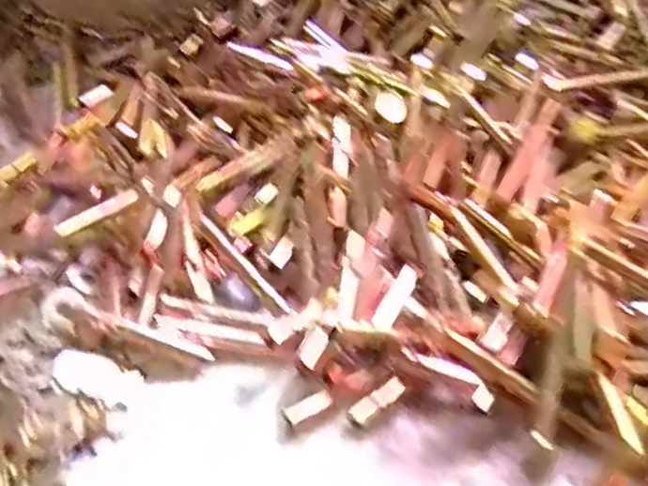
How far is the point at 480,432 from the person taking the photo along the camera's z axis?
36.9 centimetres

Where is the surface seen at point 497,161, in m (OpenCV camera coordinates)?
(0.121, -0.057, 0.482)

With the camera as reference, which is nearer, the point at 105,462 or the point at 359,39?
the point at 105,462

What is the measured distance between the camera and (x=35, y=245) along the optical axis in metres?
0.46

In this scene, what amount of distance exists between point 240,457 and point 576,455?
17.4 cm

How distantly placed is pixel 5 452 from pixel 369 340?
19.6 cm

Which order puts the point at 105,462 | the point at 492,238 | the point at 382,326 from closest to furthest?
1. the point at 105,462
2. the point at 382,326
3. the point at 492,238

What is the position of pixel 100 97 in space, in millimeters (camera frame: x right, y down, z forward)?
(-191, -125, 592)

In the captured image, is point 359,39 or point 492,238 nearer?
point 492,238

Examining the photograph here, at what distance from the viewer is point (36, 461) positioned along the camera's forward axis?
34.3 cm

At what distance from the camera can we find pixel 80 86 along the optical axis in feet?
1.97

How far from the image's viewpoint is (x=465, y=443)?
367mm

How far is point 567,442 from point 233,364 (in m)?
0.19

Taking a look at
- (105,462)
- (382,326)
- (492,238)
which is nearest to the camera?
(105,462)

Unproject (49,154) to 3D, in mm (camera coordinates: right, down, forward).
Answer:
(-208, -67, 524)

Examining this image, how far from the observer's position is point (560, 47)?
561 millimetres

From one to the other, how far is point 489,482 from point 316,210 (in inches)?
7.62

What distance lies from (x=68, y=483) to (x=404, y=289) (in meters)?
0.21

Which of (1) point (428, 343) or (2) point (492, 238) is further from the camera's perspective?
(2) point (492, 238)

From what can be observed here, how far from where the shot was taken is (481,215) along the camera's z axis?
1.479 feet

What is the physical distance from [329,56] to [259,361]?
0.874 feet

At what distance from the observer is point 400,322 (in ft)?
1.33

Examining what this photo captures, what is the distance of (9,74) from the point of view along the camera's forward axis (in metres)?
0.63
